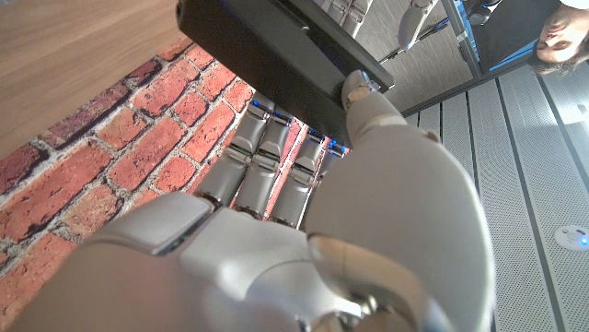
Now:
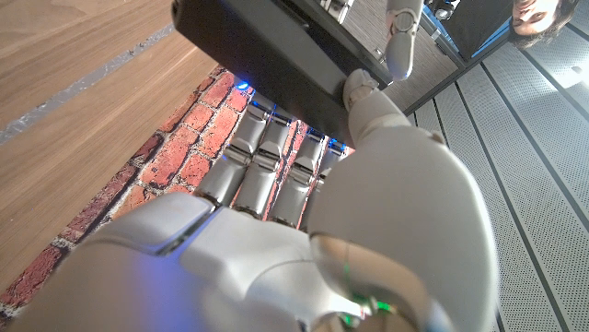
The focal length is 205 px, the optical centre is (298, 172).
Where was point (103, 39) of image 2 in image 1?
out of view
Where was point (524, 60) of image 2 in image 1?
[536, 86]
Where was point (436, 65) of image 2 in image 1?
[453, 70]
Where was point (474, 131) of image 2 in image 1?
[469, 144]
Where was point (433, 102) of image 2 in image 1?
[439, 107]
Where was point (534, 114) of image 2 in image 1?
[528, 142]
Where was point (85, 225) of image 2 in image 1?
[67, 133]
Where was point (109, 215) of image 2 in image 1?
[94, 130]
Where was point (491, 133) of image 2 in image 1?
[485, 150]
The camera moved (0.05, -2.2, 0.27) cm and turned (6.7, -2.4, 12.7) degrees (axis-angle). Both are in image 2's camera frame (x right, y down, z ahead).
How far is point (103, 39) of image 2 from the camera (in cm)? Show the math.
In image 1: out of view, so can't triangulate
Depth by eye ≈ 26.7 cm
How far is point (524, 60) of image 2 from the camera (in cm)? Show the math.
In image 1: (536, 86)
Lens distortion: small, but non-square pixels can throw off triangulation
Depth by eye ≈ 137.6 cm
